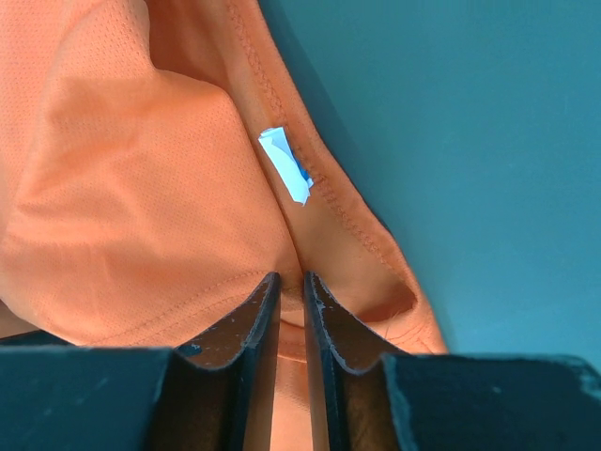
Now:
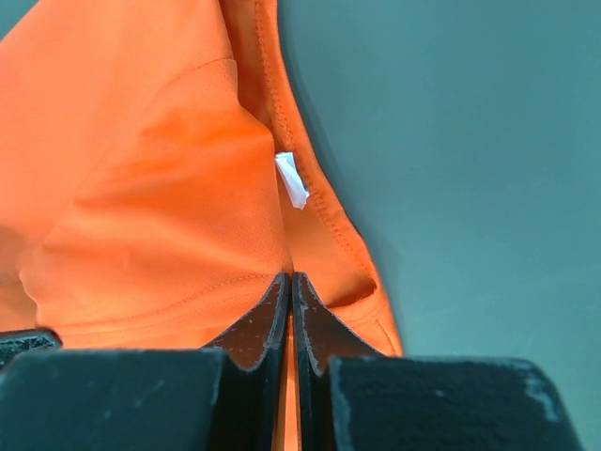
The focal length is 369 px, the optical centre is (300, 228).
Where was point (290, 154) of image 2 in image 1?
[280, 130]
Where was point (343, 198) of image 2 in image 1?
[360, 183]
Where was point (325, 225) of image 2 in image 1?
[339, 220]
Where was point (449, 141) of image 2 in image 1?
[511, 85]
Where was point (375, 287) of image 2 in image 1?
[414, 298]
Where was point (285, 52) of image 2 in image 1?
out of view
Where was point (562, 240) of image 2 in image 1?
out of view
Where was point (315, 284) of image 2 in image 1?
[335, 292]
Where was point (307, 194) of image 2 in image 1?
[310, 182]
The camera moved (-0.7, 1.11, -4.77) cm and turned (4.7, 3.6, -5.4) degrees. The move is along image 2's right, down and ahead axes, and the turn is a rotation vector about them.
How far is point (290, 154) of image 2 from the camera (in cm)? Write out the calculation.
In image 1: (280, 130)
Lens distortion: small
Without the rotation = (280, 130) rotated by (-4.7, -3.6, 5.4) degrees = (265, 159)
Parallax in x = 265 - 290 = -25 px
Pixels from centre = 265 - 300 = -35 px
Depth = (focal length · move right - pixels from centre · move ahead) / parallax = (369 · (-0.7) - (-35) · (-4.77)) / (-25) = (-258.3 - 166.95) / (-25) = -425.25 / (-25) = 17.0 cm
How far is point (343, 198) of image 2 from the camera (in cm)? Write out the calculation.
In image 1: (360, 183)
Lens distortion: small
Without the rotation = (360, 183) rotated by (-4.7, -3.6, 5.4) degrees = (339, 218)
Parallax in y = 218 - 198 = 20 px
Pixels from centre = 218 - 228 = -10 px
Depth = (focal length · move down - pixels from centre · move ahead) / parallax = (369 · 1.11 - (-10) · (-4.77)) / 20 = (409.59 - 47.7) / 20 = 361.89 / 20 = 18.1 cm
